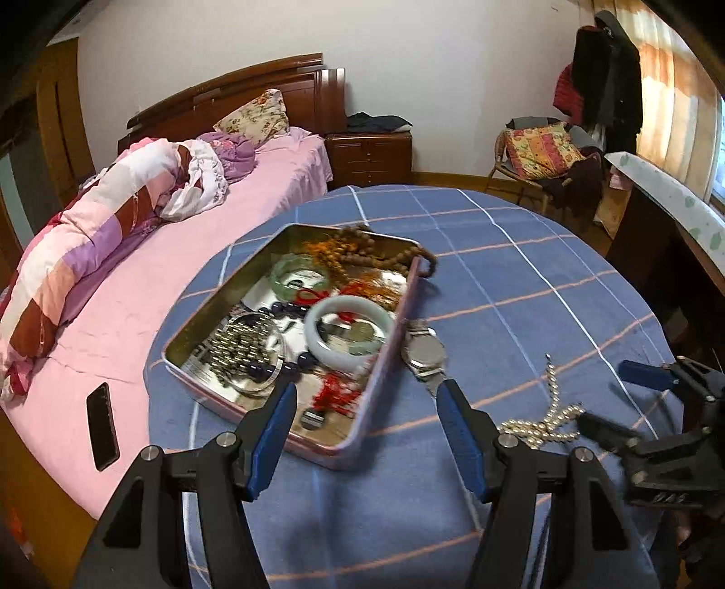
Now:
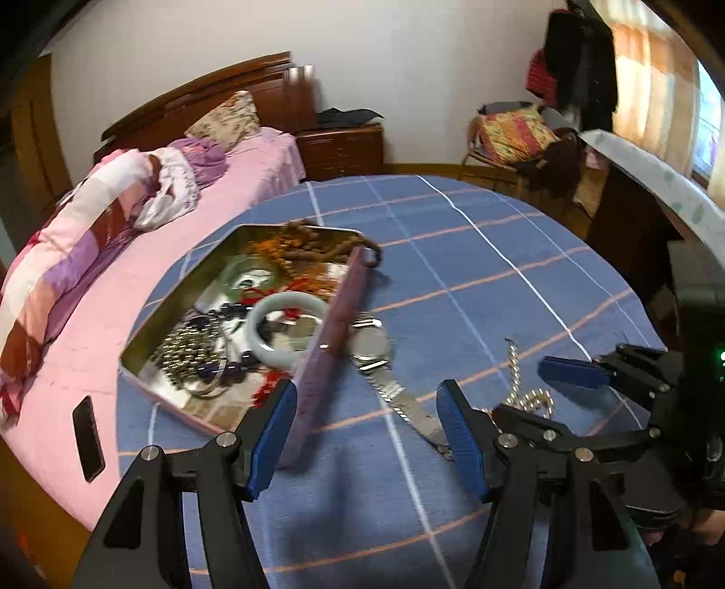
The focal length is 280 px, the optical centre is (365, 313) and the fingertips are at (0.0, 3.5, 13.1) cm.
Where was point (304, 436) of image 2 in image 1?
[362, 439]
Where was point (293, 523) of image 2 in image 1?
[351, 524]
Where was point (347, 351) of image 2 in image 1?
[404, 357]
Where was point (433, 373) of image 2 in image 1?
[484, 383]
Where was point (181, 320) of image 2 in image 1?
[228, 315]
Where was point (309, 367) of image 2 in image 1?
[382, 372]
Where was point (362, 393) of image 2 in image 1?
[419, 398]
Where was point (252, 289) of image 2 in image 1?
[306, 289]
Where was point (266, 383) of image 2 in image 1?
[324, 385]
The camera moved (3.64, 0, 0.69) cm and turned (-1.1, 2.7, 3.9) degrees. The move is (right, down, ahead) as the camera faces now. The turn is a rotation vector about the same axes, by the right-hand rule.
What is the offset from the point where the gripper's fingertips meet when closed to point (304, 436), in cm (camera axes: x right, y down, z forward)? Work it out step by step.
Match in image 1: (362, 439)
Lens distortion: too large to triangulate
Depth ≈ 16.7 cm
Right of the camera ≈ -4.0 cm
Down from the camera ≈ 8.1 cm
Offset = (right, down, depth) - fingertips = (-4.0, 8.1, 16.7) - (0.0, 3.5, 13.1) = (-4.0, 4.6, 3.6) cm
Would the fingertips close on that exact spot? no
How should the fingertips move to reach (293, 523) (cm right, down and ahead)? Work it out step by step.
Match in image 1: (351, 524)
Lens distortion: too large to triangulate
Depth ≈ 12.4 cm
Right of the camera ≈ -4.1 cm
Down from the camera ≈ 12.2 cm
Offset = (right, down, depth) - fingertips = (-4.1, 12.2, 12.4) - (0.0, 3.5, 13.1) = (-4.1, 8.7, -0.7) cm
Would the fingertips close on that exact spot? no
